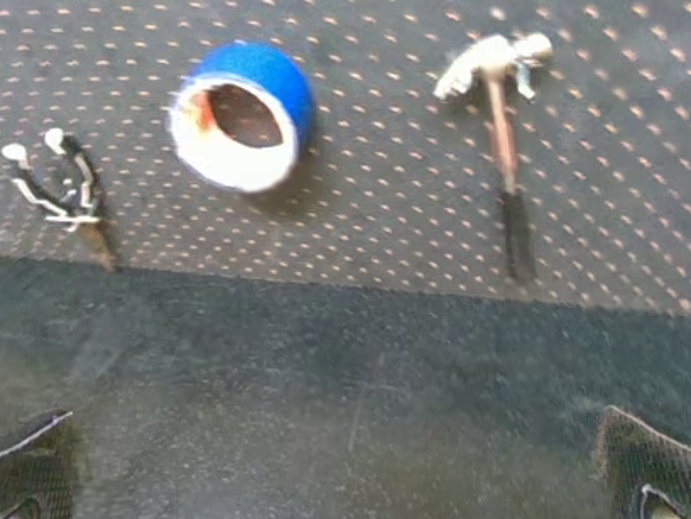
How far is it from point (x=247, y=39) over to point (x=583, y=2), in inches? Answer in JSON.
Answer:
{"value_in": 8.2}
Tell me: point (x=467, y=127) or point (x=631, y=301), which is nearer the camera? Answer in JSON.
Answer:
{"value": "point (x=467, y=127)"}
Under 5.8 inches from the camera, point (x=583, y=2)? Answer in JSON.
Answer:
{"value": false}
